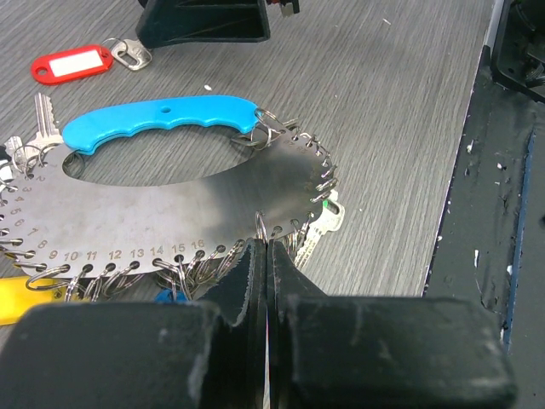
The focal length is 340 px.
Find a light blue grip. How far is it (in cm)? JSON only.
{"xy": [103, 125], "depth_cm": 19.4}
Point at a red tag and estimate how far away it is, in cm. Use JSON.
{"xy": [61, 67], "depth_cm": 21.0}
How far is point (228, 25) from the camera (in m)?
0.198
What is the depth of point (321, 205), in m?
0.185
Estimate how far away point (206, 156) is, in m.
0.213
